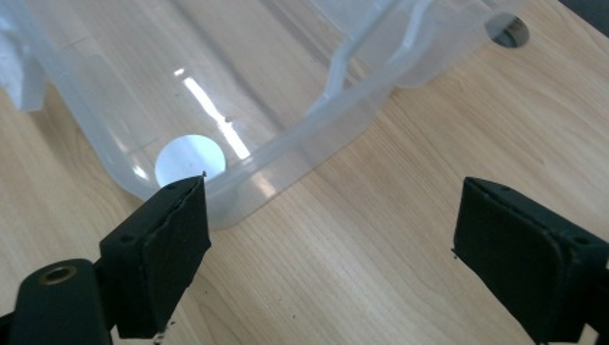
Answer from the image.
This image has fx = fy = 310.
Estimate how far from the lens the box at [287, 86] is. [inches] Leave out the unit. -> 11
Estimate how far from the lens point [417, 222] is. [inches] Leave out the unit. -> 9
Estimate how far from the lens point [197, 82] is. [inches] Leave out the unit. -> 10
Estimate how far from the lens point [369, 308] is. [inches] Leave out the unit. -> 8
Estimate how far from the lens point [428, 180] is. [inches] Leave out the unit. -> 10
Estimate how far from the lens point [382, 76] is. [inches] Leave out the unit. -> 6
